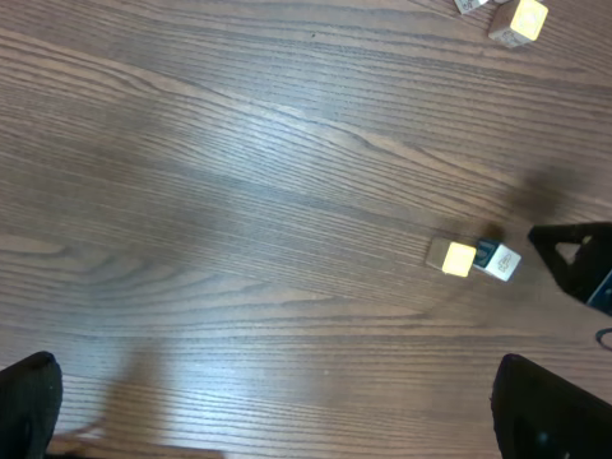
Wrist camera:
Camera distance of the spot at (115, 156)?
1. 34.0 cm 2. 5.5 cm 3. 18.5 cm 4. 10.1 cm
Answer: 1. 34.0 cm
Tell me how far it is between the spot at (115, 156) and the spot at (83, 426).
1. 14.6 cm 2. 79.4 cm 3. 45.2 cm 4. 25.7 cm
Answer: 4. 25.7 cm
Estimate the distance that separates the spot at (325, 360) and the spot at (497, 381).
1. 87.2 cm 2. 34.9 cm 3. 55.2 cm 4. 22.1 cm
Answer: 2. 34.9 cm
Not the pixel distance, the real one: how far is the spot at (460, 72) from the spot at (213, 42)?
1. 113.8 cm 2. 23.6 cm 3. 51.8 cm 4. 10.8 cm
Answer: 2. 23.6 cm
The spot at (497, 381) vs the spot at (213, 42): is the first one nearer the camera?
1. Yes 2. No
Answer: 1. Yes
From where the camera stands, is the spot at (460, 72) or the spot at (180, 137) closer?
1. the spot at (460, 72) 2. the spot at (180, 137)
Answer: 2. the spot at (180, 137)
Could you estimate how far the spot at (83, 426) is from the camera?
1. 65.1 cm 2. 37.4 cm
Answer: 2. 37.4 cm
